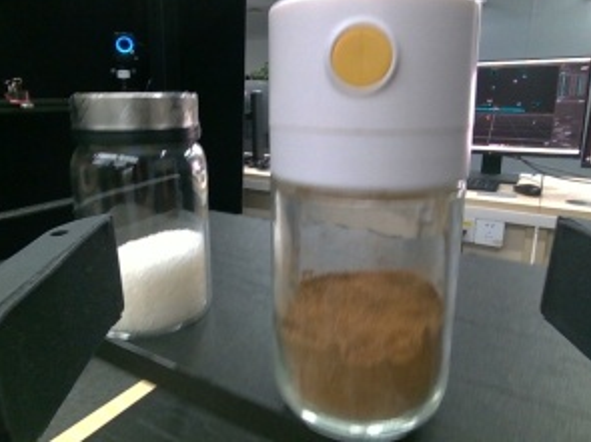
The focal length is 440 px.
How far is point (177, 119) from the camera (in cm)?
19.3
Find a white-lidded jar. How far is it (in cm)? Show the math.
Location: (361, 323)
Edge pixels: (274, 201), (462, 215)
Size in pixels = sqrt((462 - 274)^2 + (215 - 201)^2) = 189 px
True size ≈ 5.5 cm
Depth = focal length * true size / size in pixels = 440 * 5.5 / 189 = 12.8 cm
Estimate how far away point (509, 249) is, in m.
1.418
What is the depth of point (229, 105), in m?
1.613
